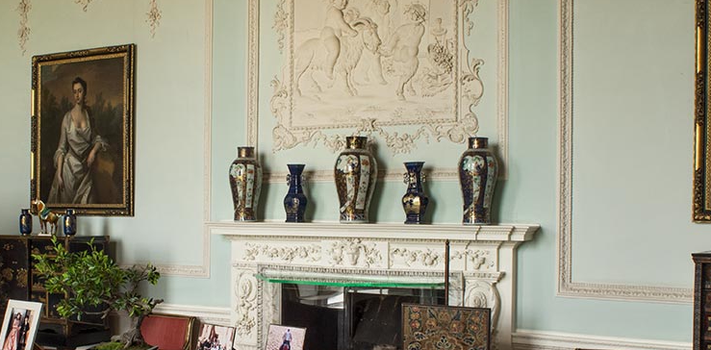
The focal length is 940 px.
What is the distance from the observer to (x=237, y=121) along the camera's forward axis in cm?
723

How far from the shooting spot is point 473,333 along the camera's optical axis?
18.8ft

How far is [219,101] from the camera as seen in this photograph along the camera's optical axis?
7.30 m

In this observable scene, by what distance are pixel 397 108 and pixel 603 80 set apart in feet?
4.37

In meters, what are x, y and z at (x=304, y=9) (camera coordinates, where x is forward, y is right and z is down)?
(7.02, -0.39, -1.21)

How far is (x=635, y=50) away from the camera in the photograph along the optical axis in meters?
6.05

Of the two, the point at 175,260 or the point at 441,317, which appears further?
the point at 175,260

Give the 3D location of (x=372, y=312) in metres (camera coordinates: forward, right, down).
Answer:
(6.57, 0.11, 0.95)

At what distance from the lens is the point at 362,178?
6.49 meters

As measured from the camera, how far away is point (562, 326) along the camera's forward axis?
6.11 meters

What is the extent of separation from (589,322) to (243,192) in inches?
98.8

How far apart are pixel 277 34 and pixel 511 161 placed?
200 centimetres

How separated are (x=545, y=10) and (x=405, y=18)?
93cm

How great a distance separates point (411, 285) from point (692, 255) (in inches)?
69.4

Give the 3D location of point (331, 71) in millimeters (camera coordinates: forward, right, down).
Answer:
(6873, -188, -737)

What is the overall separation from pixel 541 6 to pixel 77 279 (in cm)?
342

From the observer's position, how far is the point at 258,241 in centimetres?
689

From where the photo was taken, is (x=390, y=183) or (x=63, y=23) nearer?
(x=390, y=183)

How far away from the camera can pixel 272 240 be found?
22.4 feet

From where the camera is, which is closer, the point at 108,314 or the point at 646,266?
the point at 646,266

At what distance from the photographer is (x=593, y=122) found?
6.12 meters
